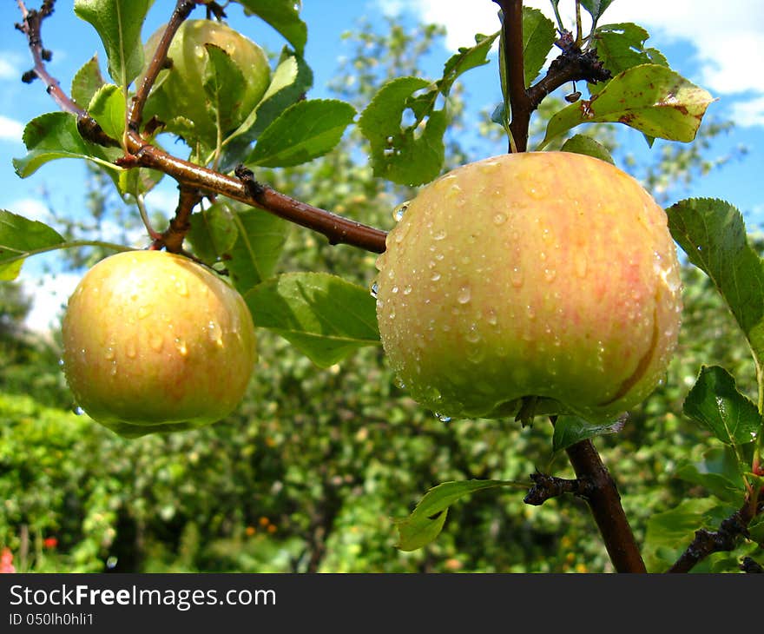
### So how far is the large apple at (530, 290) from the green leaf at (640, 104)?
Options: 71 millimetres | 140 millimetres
71 millimetres

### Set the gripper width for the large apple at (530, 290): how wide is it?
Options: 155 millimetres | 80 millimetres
80 millimetres

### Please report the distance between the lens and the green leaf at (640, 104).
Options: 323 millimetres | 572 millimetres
323 millimetres

